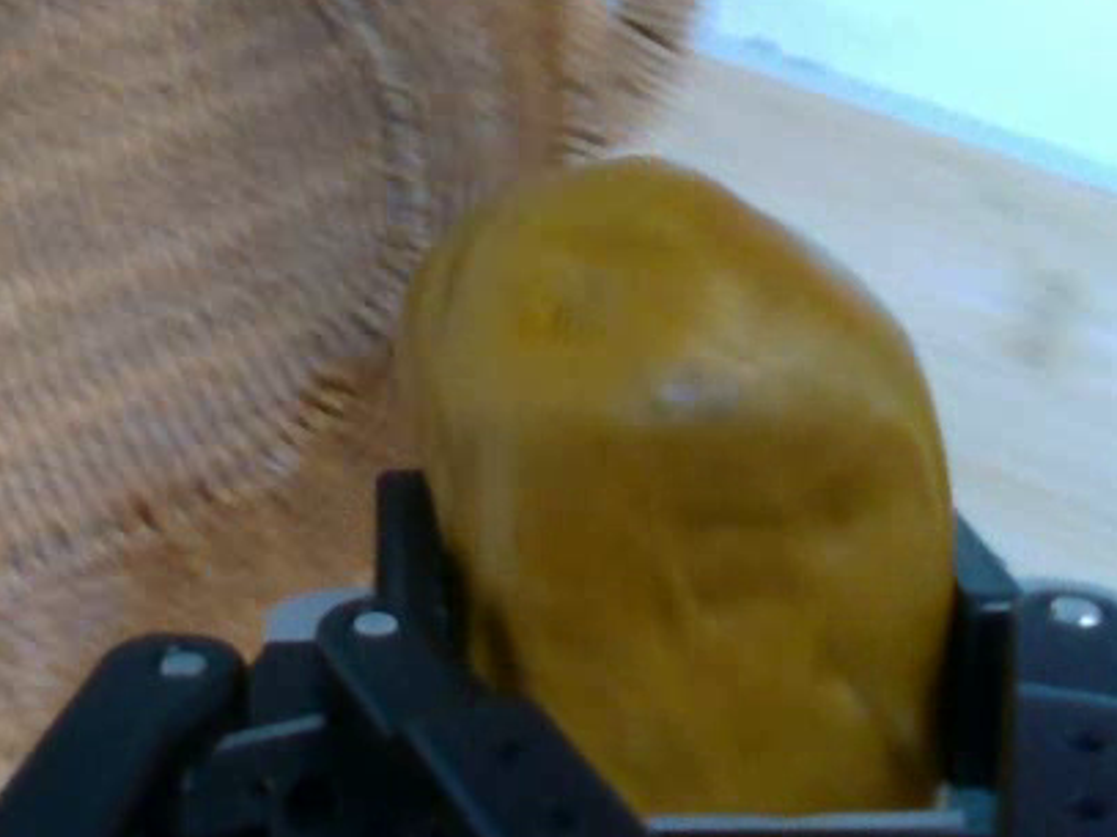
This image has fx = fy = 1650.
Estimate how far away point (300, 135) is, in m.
0.405
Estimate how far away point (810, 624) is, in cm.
14.3
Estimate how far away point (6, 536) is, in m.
0.392
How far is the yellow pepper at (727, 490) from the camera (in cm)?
14.7
